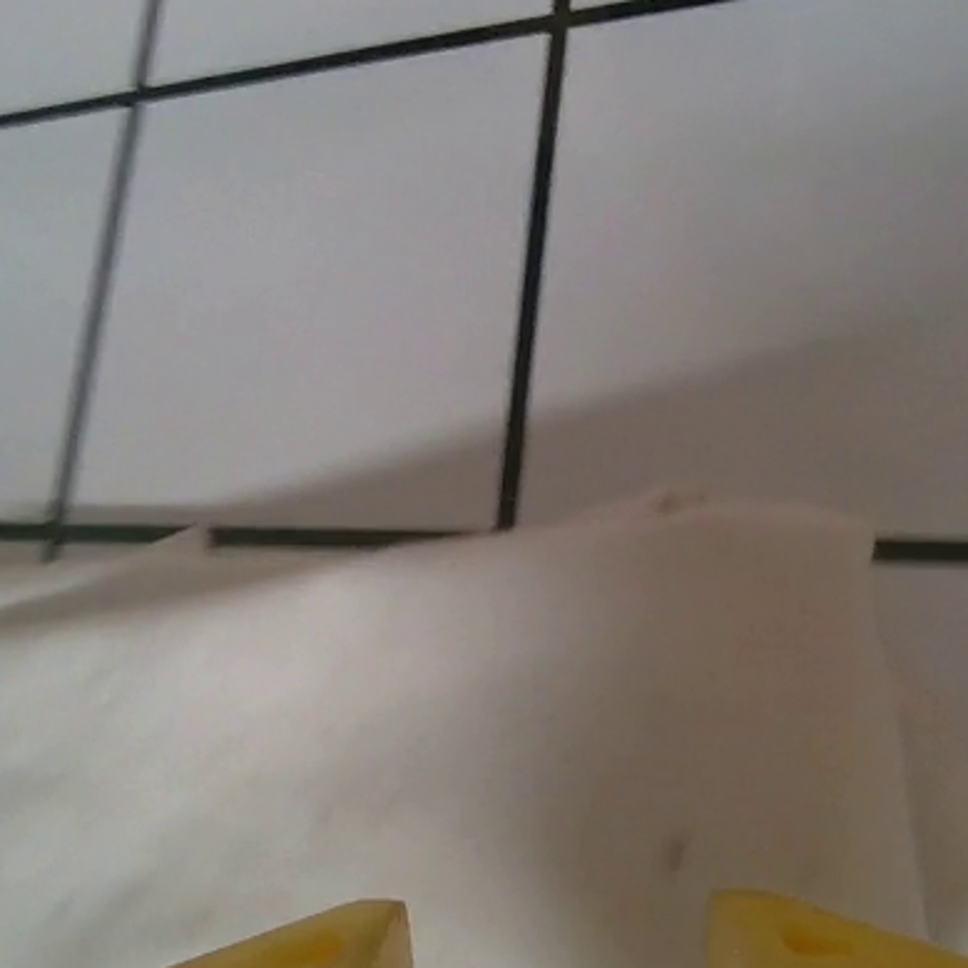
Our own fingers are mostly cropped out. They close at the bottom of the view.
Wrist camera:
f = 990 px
Tell me the gap between the fingertips and the white cloth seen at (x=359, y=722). I need it in mm. Number only.
76

What's the left-right, up-down, front-back correction to get the jaws on the tiles in mm? Number only. Count right and down and forward as positive.
(-46, -41, +129)

